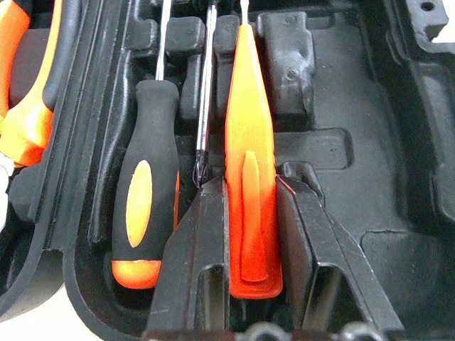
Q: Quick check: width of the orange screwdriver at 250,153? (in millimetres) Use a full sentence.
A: Width-wise, the orange screwdriver at 250,153 comes in at 15mm.
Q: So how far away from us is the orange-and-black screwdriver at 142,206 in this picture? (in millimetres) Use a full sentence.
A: Seen from the camera, the orange-and-black screwdriver at 142,206 lies at a depth of 95mm.
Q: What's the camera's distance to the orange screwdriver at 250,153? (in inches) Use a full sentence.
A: Relative to the camera, the orange screwdriver at 250,153 sits at a depth of 3in.
